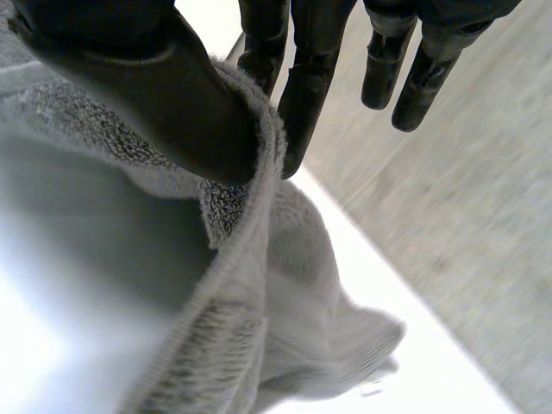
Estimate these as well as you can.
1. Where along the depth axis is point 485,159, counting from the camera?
0.565 m
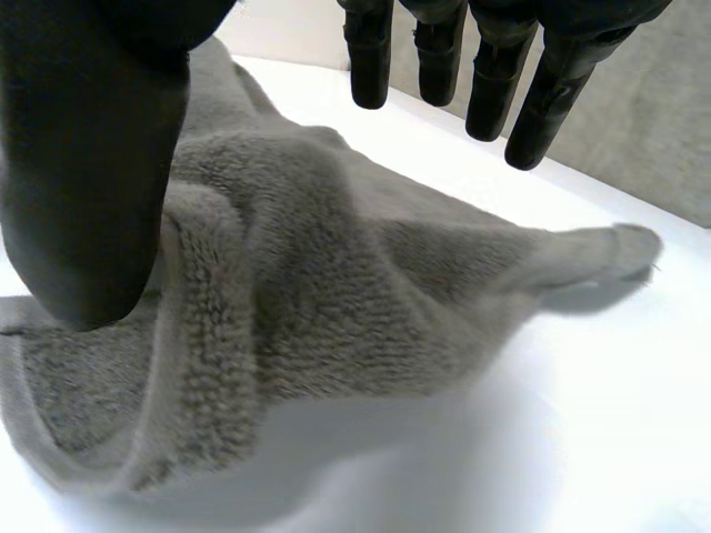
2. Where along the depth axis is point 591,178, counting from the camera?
0.650 m
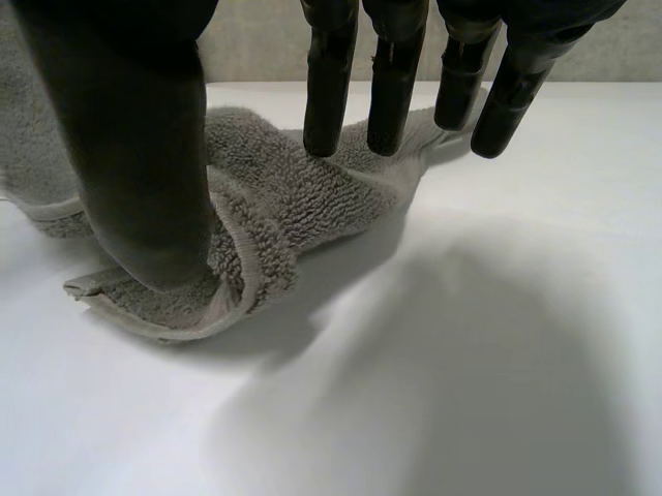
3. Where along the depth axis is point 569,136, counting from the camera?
0.353 m
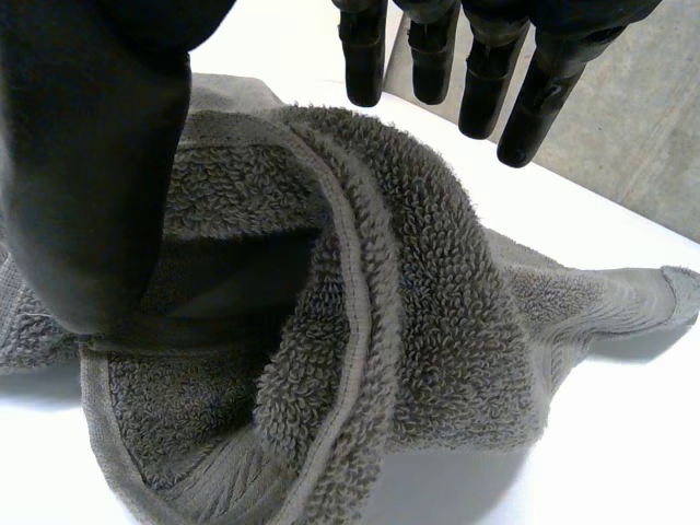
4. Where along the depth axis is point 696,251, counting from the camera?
0.540 m
